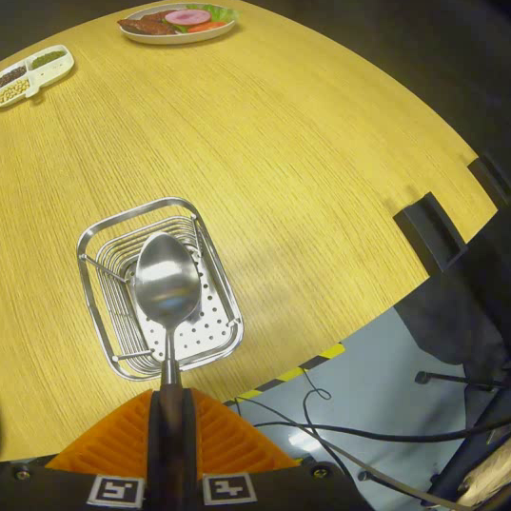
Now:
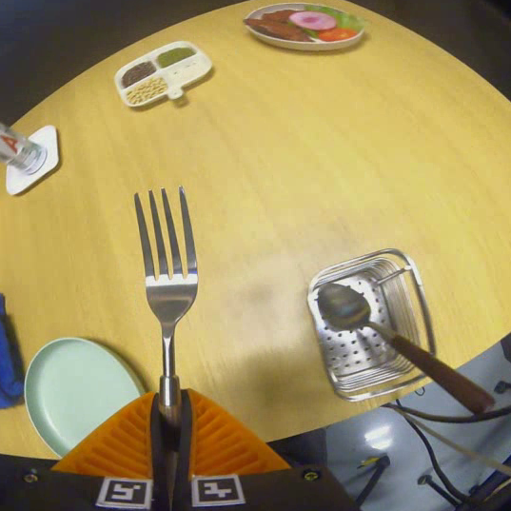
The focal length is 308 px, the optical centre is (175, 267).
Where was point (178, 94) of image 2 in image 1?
[33, 93]
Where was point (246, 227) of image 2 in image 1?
[69, 214]
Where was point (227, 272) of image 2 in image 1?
[49, 260]
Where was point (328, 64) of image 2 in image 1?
[189, 54]
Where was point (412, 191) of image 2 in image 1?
[252, 165]
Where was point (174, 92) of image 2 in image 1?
[31, 91]
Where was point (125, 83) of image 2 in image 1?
out of view
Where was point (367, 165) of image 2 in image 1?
[202, 143]
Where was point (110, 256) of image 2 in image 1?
out of view
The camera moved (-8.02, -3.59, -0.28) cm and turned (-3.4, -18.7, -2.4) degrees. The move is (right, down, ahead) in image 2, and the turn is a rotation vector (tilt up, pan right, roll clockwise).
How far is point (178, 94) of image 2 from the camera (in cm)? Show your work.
Same point in image 1: (33, 93)
Lens distortion: too large to triangulate
Depth ≈ 38.1 cm
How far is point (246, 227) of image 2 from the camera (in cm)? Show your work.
Same point in image 1: (69, 214)
Lens distortion: too large to triangulate
Depth ≈ 31.6 cm
